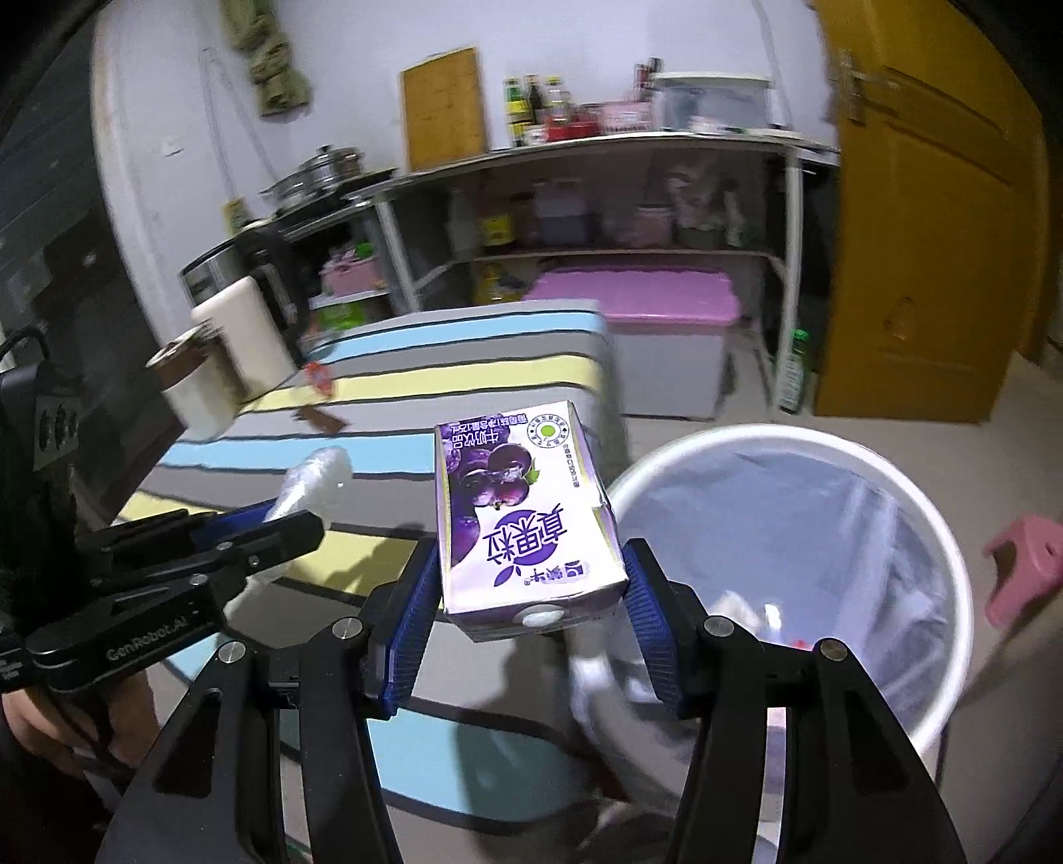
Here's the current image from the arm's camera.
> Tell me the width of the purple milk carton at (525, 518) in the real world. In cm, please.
My estimate is 4.9 cm.
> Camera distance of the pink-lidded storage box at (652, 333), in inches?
Roughly 34.1 in.
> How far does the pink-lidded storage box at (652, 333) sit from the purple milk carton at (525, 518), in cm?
Estimated: 84.9 cm.
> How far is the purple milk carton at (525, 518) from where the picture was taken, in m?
Roughly 0.112 m.
